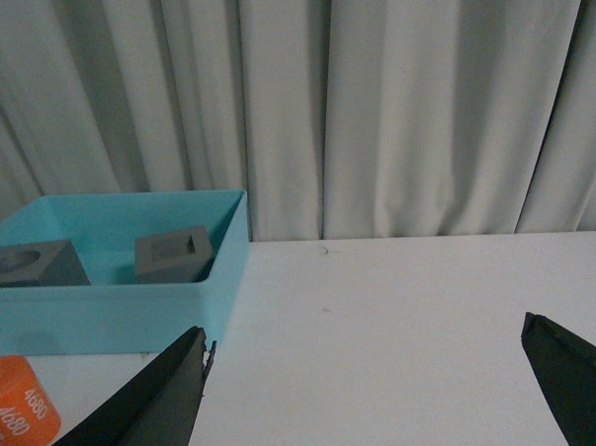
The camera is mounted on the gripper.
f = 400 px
(1) How far to the left or right of where the gripper is pointing is the cylinder at pixel x=22, y=407?
Solution: Looks like 0.253 meters left.
(2) Give me the range from the camera to the cylinder at pixel x=22, y=407.
Solution: Somewhere near 0.324 meters.
